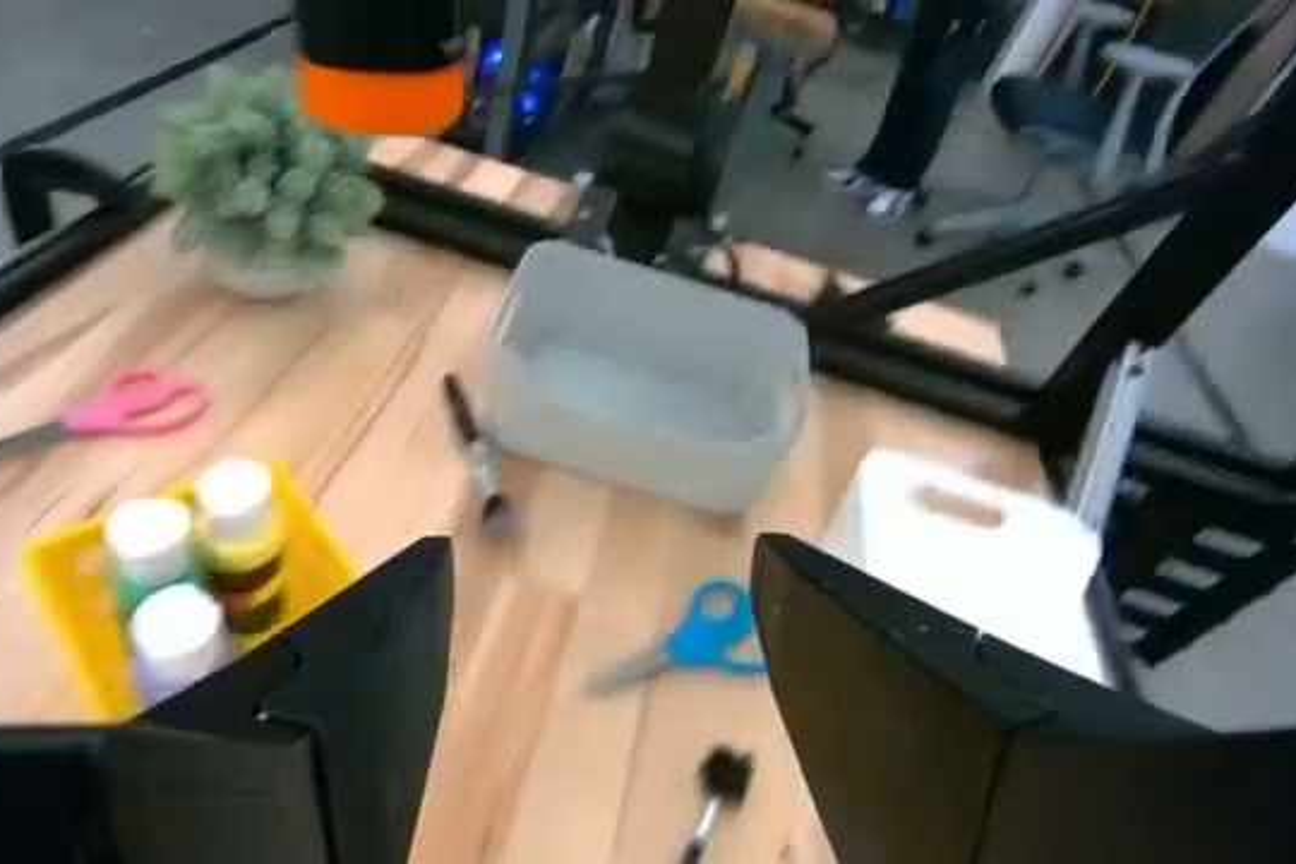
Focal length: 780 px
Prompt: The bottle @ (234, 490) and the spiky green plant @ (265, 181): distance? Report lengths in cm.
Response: 24.5

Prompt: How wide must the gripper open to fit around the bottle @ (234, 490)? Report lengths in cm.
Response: 3.2

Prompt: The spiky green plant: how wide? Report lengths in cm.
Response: 12.9

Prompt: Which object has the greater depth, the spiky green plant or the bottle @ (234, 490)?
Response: spiky green plant

